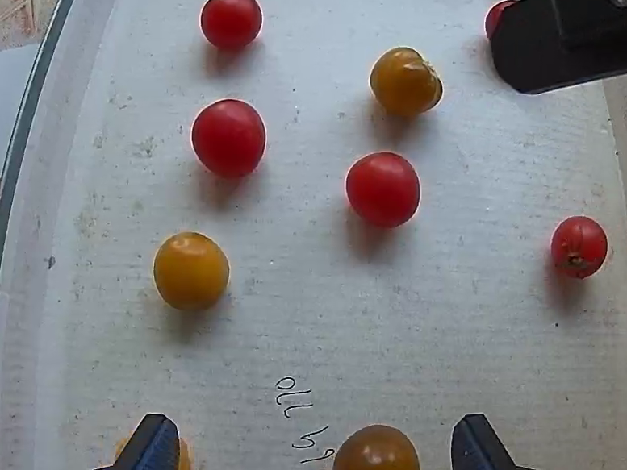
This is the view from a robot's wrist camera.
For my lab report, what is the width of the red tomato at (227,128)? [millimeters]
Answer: approximately 22 millimeters
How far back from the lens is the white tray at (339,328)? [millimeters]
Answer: approximately 145 millimeters
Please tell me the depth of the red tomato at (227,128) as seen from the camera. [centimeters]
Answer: approximately 13.6 centimeters
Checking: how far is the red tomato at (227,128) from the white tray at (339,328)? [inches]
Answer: approximately 2.6 inches
